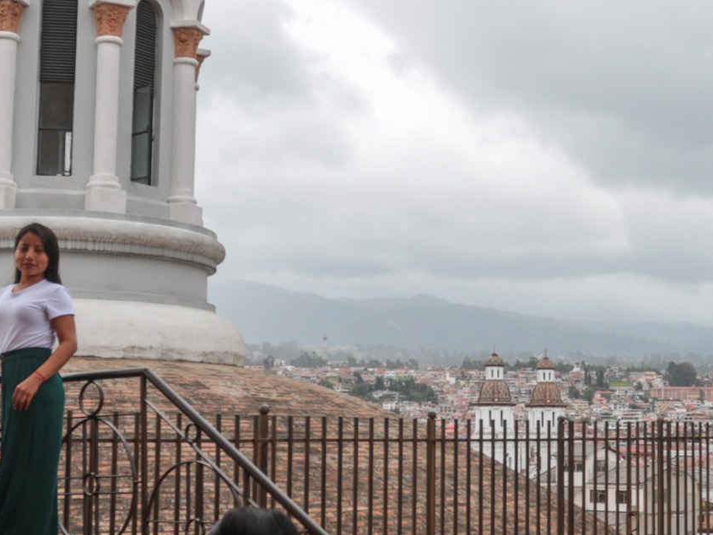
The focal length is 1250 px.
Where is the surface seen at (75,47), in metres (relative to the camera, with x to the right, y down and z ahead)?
(-3.60, -2.83, 16.32)

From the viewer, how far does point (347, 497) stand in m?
11.6

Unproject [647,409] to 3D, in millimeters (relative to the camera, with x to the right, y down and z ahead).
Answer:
(14110, 6890, 59683)

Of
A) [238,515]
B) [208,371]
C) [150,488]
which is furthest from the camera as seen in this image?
[208,371]

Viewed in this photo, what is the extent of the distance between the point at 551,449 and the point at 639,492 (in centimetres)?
131

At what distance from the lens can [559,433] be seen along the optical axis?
31.6 feet

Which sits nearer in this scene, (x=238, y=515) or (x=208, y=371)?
(x=238, y=515)

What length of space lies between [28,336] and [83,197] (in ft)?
33.6

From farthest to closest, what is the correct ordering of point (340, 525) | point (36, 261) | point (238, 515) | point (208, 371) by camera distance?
point (208, 371) > point (340, 525) > point (36, 261) > point (238, 515)

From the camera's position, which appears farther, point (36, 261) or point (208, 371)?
point (208, 371)

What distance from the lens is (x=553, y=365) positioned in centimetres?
6186

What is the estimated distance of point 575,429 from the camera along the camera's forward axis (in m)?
10.0

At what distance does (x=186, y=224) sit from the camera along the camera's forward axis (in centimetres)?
1663

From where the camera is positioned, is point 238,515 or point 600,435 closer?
point 238,515

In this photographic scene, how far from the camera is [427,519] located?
846 cm

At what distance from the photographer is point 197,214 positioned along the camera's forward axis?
16884 mm

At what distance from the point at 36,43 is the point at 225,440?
11359 mm

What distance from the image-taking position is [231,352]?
54.2 ft

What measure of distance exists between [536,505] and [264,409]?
5.12 metres

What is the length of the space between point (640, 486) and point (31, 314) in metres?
6.37

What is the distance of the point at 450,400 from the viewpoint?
260 ft

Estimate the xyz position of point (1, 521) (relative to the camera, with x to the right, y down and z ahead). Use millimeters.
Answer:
(-1596, 1144, 5744)

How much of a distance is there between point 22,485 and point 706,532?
7.43 metres
